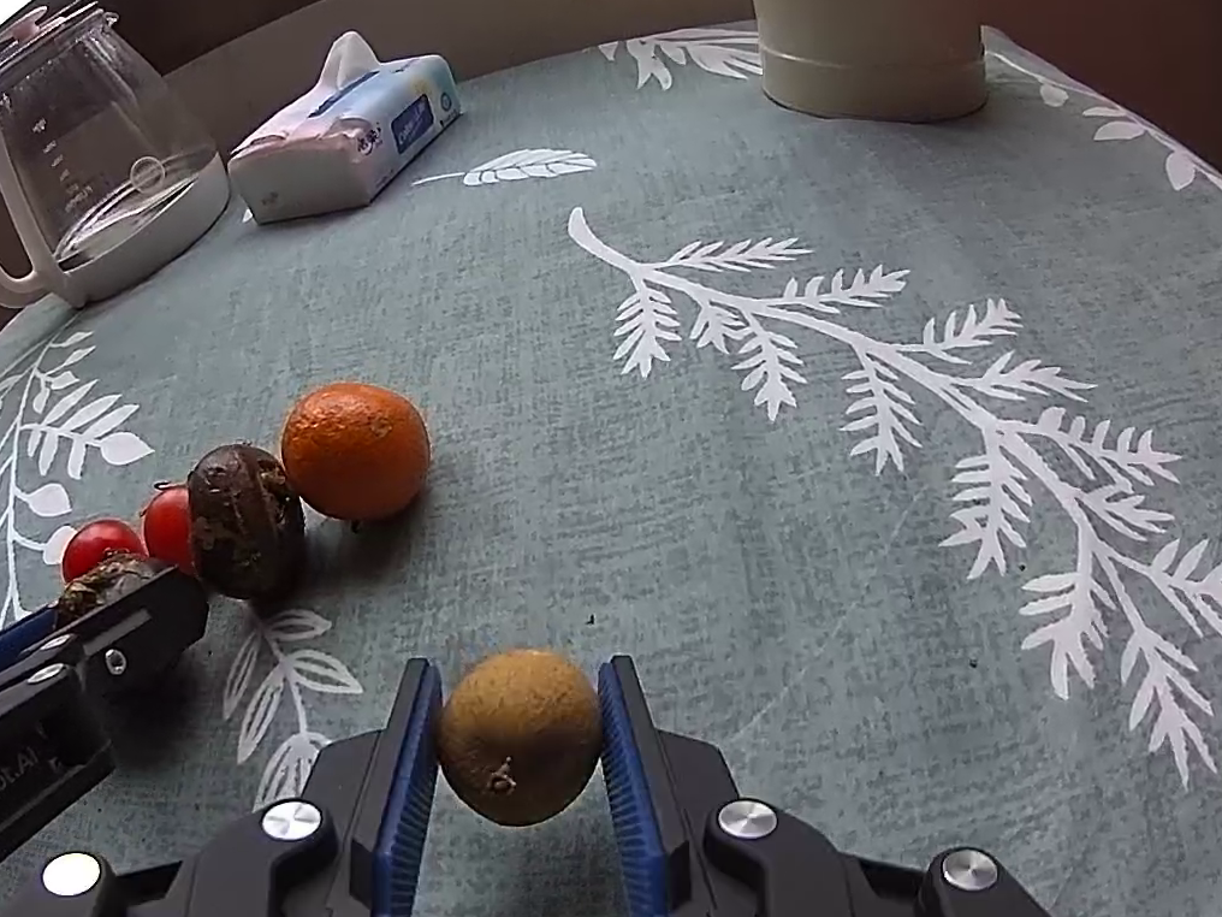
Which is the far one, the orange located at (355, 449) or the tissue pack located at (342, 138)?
tissue pack
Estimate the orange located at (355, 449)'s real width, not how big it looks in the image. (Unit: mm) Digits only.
39
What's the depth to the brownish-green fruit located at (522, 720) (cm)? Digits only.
10.7
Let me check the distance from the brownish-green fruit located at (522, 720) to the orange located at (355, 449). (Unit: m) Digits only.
0.098
